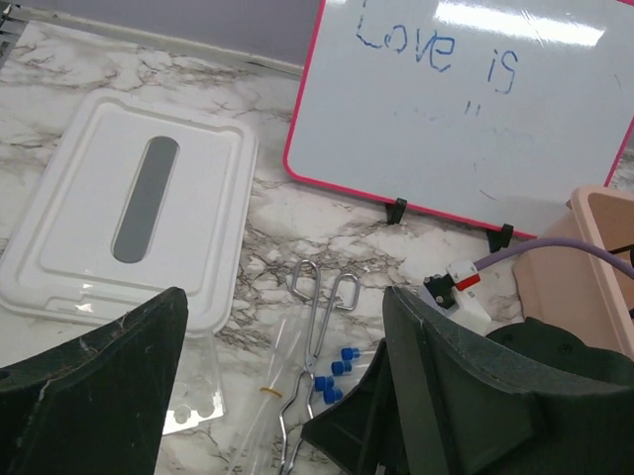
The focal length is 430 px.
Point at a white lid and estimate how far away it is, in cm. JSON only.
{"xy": [159, 217], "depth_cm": 45.3}
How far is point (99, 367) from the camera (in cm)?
8.2
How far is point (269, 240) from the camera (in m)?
0.493
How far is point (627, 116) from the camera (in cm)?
52.9
